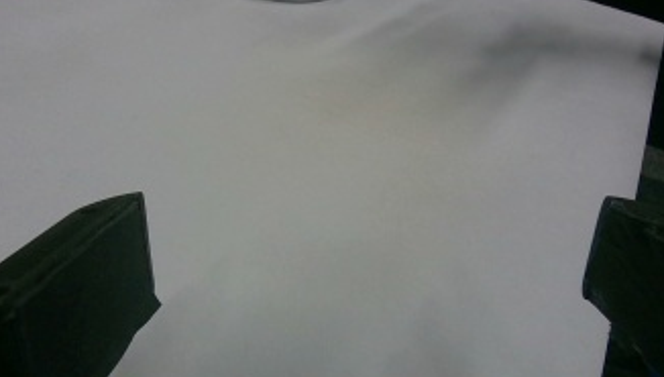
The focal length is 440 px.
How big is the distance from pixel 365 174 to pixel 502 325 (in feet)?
0.331

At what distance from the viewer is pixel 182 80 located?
0.292 m

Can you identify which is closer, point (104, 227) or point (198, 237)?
point (104, 227)

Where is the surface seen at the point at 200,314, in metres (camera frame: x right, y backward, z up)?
(-0.049, -0.165, -0.048)

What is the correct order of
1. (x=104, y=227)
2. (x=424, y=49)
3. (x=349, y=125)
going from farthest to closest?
(x=424, y=49)
(x=349, y=125)
(x=104, y=227)

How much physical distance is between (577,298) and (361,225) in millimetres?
98

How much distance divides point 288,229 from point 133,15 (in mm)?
269

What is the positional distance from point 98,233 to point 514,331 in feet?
0.518

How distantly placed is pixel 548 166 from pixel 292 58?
0.629 feet

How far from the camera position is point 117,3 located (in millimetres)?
378

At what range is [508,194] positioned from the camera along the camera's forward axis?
237 millimetres

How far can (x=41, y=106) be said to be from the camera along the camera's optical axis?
254 mm

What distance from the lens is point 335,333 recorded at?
165 mm

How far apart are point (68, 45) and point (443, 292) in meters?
0.304

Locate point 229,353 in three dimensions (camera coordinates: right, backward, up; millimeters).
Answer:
(-36, -155, -58)

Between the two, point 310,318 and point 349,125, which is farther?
point 349,125

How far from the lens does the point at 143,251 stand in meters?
0.084

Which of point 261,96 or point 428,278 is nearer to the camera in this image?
point 428,278

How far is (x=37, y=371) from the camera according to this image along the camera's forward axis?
59mm

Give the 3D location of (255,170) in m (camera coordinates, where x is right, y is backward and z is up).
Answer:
(-0.040, -0.231, 0.009)

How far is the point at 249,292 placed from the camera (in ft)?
0.573

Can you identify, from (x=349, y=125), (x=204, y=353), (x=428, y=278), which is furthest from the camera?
(x=349, y=125)

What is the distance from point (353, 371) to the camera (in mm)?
155
